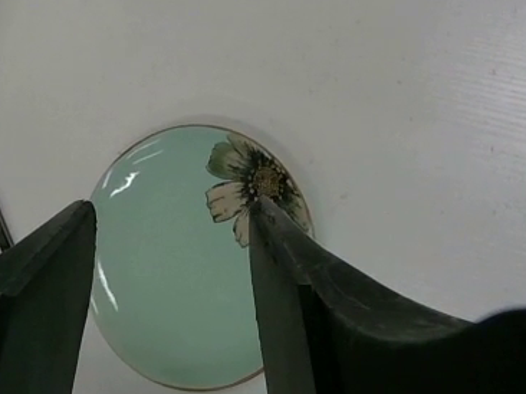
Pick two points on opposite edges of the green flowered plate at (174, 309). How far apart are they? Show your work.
Real size ≈ 20.0 cm
Edge pixels: (143, 374), (230, 133)
Apparent size = √((230 − 143)² + (374 − 133)²) = 256 px
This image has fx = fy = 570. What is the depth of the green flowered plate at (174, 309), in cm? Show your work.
Depth = focal length × real size / apparent size = 570 × 20.0 / 256 = 44.5 cm
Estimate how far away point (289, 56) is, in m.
0.44
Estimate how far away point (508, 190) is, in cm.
36.0
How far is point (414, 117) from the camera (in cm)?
39.3
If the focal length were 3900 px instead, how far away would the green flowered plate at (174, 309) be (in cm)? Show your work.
Depth = focal length × real size / apparent size = 3900 × 20.0 / 256 = 304.7 cm
